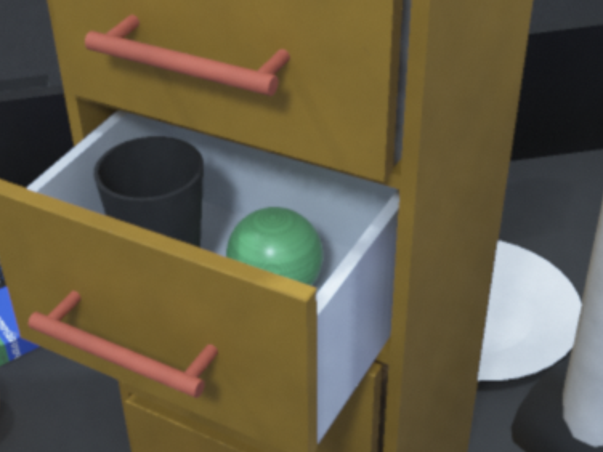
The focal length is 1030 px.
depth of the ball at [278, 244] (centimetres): 68.4
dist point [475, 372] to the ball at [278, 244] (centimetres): 31.0
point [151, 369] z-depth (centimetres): 58.3
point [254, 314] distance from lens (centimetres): 56.4
